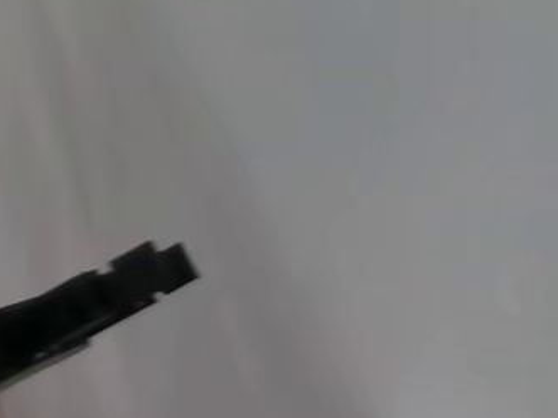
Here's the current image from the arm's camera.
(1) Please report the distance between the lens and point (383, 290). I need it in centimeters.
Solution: 79.6 centimeters
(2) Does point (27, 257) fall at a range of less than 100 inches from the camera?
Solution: yes
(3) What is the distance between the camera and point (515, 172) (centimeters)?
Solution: 65.2 centimeters
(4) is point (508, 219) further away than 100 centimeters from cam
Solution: no
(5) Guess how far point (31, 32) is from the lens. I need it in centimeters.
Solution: 129.7 centimeters
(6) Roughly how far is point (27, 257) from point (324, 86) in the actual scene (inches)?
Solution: 32.9 inches
